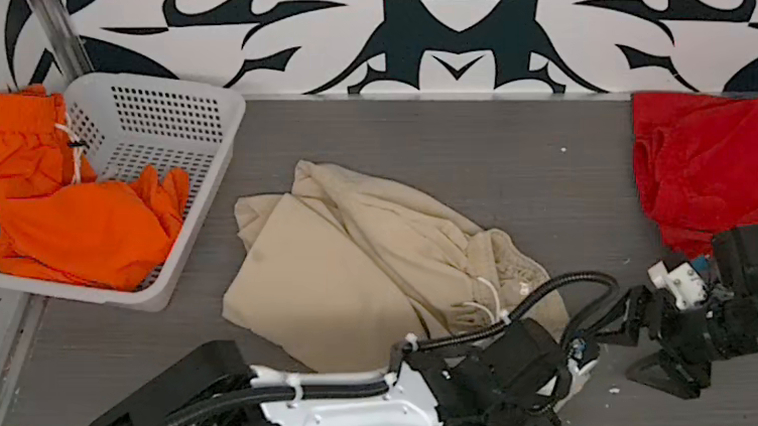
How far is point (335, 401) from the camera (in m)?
0.54
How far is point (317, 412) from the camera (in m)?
0.52
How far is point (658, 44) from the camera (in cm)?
122.2
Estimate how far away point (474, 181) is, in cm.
111.6
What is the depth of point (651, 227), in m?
1.07
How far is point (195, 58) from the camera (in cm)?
122.7
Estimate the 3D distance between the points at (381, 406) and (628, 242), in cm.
65.4
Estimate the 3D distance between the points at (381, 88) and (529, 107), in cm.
24.8
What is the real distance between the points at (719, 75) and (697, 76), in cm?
3.5
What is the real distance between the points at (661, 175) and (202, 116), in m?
0.68
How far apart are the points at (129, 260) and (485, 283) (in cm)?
44.8
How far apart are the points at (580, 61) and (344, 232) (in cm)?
49.6
